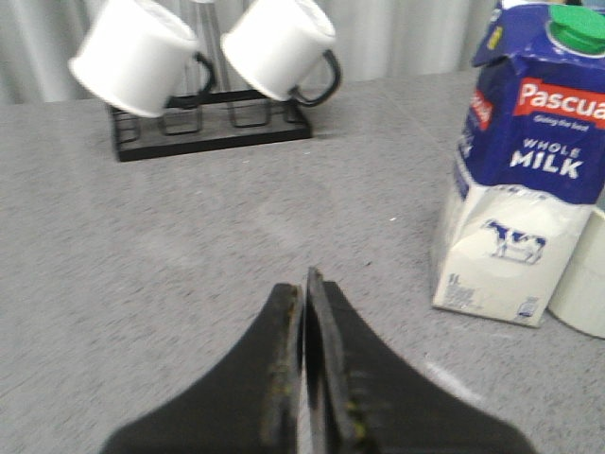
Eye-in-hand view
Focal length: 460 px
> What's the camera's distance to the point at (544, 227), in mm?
282 mm
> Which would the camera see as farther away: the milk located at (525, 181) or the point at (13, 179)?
the point at (13, 179)
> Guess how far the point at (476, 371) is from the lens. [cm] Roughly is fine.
31 cm
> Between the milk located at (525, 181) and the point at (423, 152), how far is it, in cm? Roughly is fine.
28 cm
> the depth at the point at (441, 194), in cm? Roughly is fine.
47 cm
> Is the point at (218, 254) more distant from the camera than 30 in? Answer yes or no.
no
